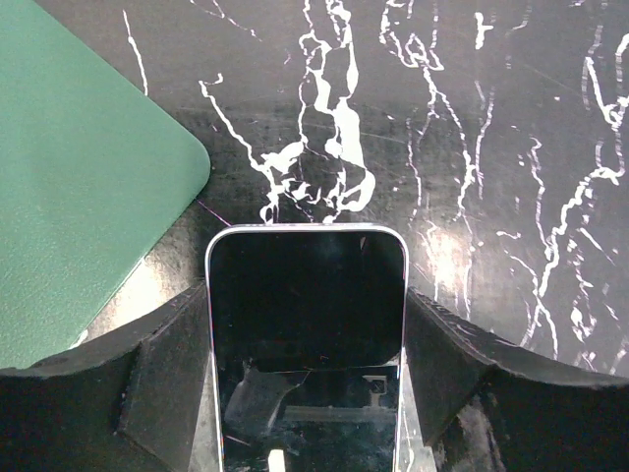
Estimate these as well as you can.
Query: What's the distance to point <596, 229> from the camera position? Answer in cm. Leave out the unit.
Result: 21.1
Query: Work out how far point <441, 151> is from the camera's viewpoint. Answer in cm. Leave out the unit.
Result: 18.8
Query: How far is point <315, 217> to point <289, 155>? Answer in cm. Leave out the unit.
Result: 3.1
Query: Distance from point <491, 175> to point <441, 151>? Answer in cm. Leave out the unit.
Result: 3.1
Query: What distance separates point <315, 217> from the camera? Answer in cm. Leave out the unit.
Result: 18.1
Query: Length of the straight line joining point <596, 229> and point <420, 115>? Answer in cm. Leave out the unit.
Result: 12.2
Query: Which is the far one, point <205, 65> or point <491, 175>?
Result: point <491, 175>
